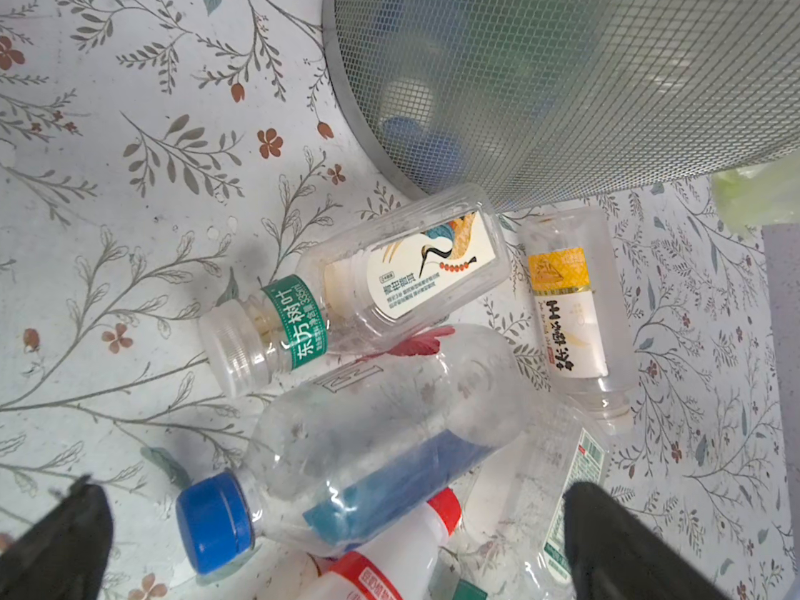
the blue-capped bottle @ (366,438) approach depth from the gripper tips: 85 millimeters
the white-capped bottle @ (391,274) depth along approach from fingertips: 136 millimeters
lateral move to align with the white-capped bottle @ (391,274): right 25 millimeters
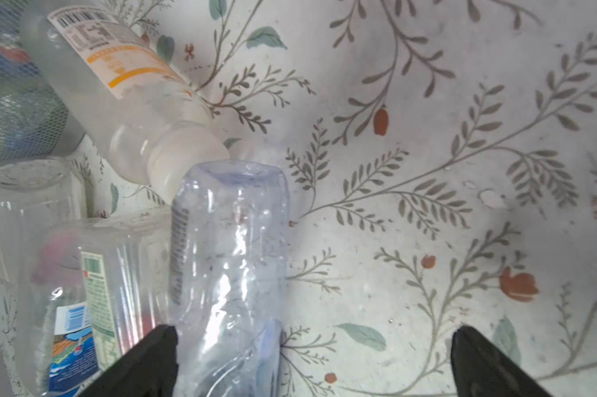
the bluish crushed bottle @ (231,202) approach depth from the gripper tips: 44 millimeters
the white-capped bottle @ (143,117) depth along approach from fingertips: 78 millimeters
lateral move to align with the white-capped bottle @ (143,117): left 81 millimeters
